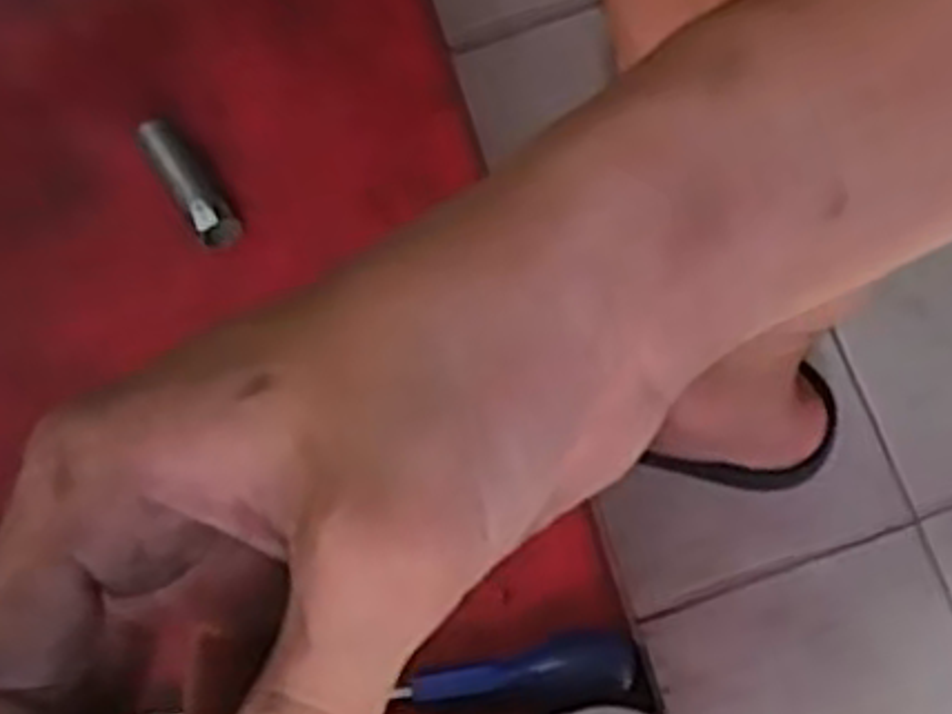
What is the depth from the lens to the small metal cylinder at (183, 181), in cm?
68.8
